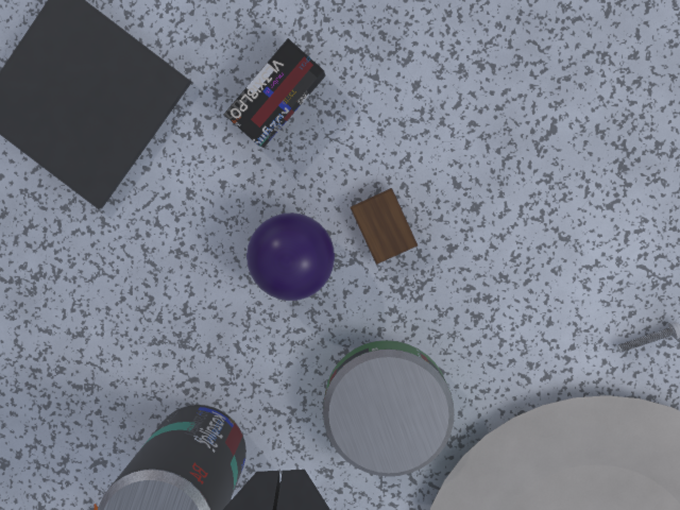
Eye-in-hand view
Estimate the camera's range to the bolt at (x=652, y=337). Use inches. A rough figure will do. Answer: ~19 inches
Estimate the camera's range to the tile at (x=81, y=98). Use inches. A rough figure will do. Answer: ~19 inches
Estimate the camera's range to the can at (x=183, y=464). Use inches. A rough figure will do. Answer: ~16 inches
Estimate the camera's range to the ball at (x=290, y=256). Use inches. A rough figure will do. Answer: ~17 inches
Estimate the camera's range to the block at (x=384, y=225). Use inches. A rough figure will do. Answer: ~19 inches
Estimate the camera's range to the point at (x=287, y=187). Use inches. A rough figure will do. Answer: ~19 inches
